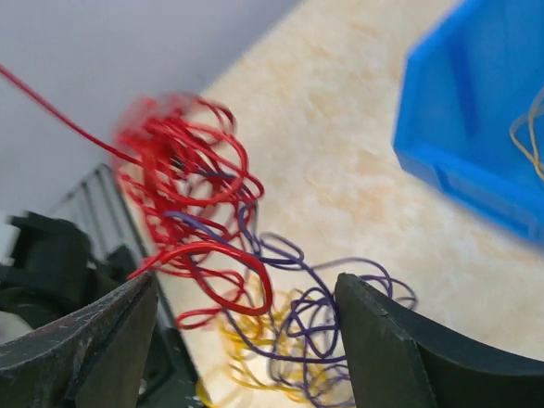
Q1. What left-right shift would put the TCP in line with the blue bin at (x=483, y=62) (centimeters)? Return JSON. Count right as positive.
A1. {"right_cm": 16.9}

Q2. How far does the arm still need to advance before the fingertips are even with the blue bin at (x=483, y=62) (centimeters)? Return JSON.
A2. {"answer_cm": 19.7}

